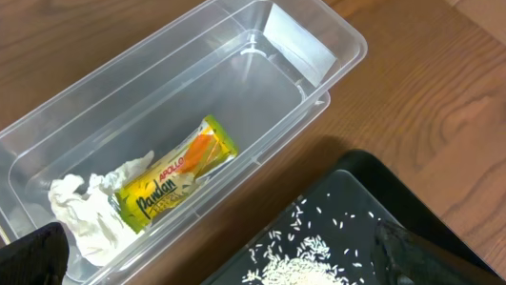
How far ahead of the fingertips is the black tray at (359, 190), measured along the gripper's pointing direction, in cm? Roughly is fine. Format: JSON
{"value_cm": 20}
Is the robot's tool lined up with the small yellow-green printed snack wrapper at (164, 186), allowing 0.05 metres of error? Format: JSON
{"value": false}
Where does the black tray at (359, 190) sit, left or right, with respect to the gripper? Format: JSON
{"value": "right"}
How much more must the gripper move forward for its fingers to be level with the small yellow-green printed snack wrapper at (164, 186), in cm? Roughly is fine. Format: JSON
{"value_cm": 18}
